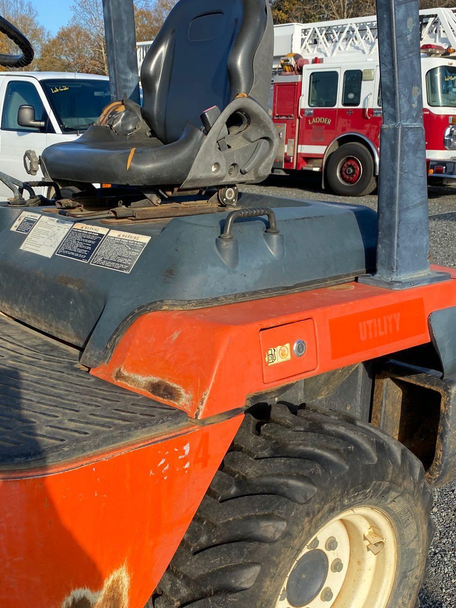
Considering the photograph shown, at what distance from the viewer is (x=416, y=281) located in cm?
240

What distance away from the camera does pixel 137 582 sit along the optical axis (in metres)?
1.67

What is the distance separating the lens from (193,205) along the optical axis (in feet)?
8.61

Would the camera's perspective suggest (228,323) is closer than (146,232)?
Yes

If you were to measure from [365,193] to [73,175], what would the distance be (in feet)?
37.0

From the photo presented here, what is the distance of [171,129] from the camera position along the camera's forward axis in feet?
10.4

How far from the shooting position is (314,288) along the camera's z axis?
2.31 metres

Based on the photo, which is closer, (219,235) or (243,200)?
(219,235)

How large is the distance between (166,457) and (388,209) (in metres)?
1.15

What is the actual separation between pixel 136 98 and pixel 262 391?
2.13 meters

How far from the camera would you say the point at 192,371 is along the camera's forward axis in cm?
175

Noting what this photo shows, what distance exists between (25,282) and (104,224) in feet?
1.17

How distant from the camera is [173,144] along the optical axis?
2405 mm

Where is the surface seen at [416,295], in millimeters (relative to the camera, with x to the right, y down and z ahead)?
(599, -25, 2345)

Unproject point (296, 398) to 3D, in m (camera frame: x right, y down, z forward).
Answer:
(0.21, 0.29, 2.22)

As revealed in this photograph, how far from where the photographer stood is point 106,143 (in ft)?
9.99

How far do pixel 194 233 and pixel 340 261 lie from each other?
0.60 m

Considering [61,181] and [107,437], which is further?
[61,181]

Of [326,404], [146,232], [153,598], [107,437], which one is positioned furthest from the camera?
[326,404]

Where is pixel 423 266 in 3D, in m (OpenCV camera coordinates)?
(0.65, -0.12, 2.44)

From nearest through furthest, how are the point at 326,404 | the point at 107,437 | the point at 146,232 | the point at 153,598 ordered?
the point at 107,437
the point at 153,598
the point at 146,232
the point at 326,404

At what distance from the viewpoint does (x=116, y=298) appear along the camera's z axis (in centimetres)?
209

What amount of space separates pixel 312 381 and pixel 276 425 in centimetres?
39
